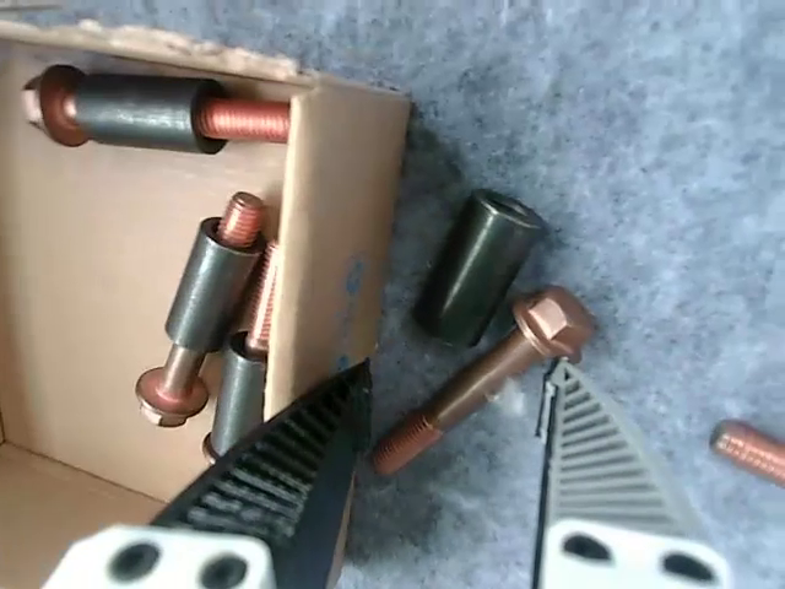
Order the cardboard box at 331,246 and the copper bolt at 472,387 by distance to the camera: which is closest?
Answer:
The cardboard box
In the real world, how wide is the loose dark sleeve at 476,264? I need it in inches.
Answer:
Approximately 0.7 inches
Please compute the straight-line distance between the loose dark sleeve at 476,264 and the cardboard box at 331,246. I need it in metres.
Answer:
Approximately 0.036 metres
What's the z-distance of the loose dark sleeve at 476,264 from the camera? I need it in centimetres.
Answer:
Approximately 12.2 centimetres
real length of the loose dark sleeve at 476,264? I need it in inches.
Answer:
Approximately 1.4 inches
